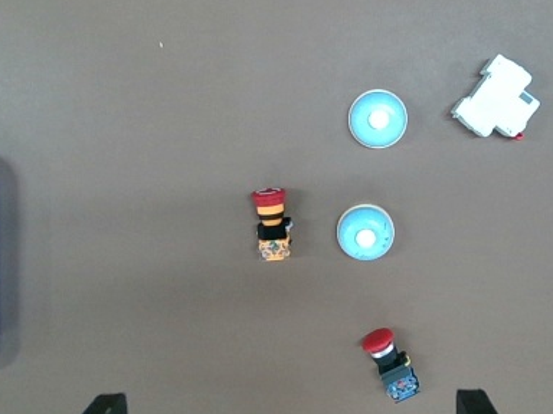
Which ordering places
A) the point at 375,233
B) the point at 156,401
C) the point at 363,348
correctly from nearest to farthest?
the point at 375,233 → the point at 363,348 → the point at 156,401

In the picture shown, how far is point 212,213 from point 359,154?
0.591ft

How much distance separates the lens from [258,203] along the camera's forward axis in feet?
1.996

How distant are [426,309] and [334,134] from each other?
22.7 cm

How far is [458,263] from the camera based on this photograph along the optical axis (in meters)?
0.617

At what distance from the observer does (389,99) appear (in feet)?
1.893

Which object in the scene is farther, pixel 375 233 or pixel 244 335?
pixel 244 335

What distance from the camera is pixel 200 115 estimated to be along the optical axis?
632mm

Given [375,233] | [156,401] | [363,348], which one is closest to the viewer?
[375,233]

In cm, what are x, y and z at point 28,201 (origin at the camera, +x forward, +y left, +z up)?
(67.7, 28.8, 0.6)

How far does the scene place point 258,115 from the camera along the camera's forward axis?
0.624 metres

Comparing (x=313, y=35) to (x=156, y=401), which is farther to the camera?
(x=156, y=401)

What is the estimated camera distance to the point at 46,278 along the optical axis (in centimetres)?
68.9

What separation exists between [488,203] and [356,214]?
150mm

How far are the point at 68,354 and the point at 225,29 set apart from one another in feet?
1.411

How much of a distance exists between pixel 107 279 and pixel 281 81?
31.0 centimetres

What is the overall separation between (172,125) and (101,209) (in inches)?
5.09

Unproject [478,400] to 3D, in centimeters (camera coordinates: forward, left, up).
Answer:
(13.5, -5.0, -4.8)

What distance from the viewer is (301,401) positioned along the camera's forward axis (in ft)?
2.195

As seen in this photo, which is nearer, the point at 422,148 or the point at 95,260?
the point at 422,148

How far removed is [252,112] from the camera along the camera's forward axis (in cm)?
62.4

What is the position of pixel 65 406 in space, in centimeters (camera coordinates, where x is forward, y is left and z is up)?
(71.2, 25.8, -24.5)

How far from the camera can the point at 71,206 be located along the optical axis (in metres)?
0.670
